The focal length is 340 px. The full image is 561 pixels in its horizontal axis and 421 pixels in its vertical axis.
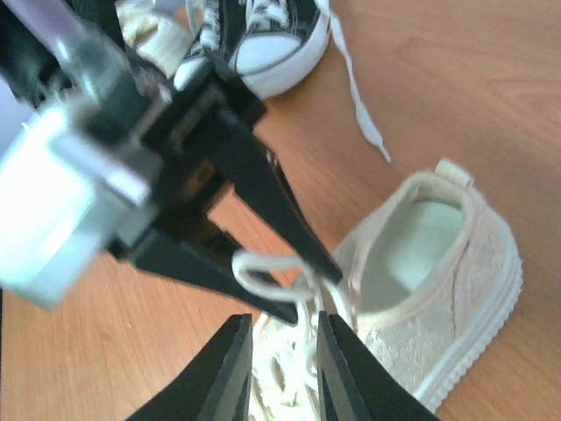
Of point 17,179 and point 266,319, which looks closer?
point 17,179

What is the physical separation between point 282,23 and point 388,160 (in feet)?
0.62

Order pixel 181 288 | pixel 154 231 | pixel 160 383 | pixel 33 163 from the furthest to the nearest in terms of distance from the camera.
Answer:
pixel 181 288 → pixel 160 383 → pixel 154 231 → pixel 33 163

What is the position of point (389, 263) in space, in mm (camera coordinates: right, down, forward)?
(54, 26, 169)

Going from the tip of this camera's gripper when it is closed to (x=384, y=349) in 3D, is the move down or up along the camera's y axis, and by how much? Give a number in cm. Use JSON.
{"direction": "down", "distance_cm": 2.5}

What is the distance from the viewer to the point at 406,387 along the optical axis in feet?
0.47

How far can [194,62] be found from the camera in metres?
0.38

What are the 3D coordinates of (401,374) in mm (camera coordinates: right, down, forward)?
(50, 69, 143)

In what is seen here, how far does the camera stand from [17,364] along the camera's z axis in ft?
1.10

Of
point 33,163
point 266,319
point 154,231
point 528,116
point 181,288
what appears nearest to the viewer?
point 33,163

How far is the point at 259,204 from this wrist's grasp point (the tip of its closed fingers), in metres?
0.06

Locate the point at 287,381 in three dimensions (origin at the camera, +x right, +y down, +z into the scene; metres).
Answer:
(0.003, 0.083, 0.165)

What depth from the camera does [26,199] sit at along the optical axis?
7.6 centimetres

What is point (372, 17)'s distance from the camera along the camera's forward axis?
0.35m

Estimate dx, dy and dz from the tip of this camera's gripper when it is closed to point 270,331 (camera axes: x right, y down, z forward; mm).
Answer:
(-7, 32, 90)

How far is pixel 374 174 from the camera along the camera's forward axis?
10.36 inches

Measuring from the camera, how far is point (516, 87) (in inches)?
9.65

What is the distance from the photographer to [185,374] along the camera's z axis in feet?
0.20

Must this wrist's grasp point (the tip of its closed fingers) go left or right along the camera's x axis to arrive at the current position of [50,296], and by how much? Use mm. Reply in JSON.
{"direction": "left", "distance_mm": 57}

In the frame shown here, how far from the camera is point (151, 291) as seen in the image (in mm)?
305

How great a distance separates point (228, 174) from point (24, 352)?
34.9 centimetres

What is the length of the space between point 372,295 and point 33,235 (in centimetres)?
13.3

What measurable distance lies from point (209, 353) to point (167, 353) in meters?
0.23

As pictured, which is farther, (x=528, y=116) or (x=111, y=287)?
(x=111, y=287)

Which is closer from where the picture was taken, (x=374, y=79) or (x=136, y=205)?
(x=136, y=205)

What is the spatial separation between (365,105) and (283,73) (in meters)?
0.08

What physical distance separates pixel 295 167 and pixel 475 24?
7.61 inches
